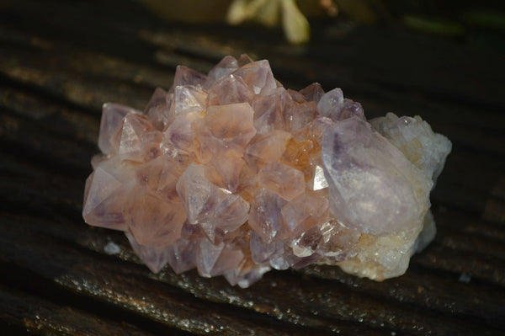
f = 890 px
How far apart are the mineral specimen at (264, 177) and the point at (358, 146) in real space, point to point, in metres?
Looks like 0.022 metres.

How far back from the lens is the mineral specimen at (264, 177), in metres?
Somewhere near 0.201 metres.

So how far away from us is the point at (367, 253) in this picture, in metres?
I'd estimate 0.214 metres.

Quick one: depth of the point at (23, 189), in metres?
Its depth is about 0.243 metres.

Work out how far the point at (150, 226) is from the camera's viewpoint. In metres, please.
Somewhere near 0.212 metres.

